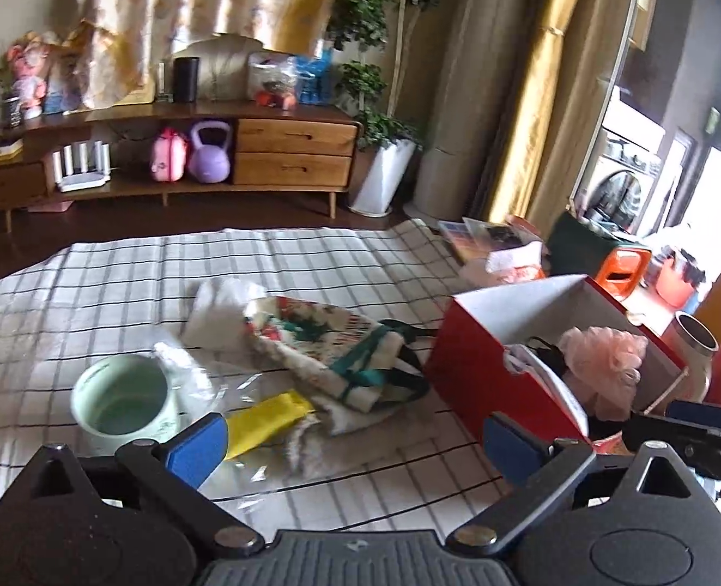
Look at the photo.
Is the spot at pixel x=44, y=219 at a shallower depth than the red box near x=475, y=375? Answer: no
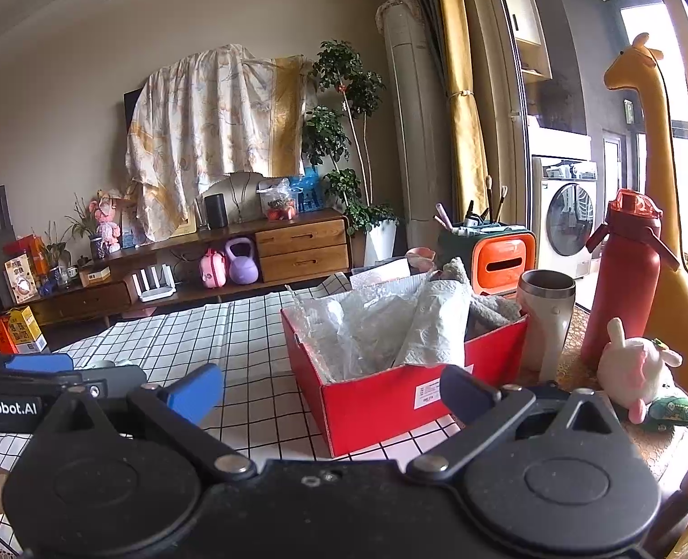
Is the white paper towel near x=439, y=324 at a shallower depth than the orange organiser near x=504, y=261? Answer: yes
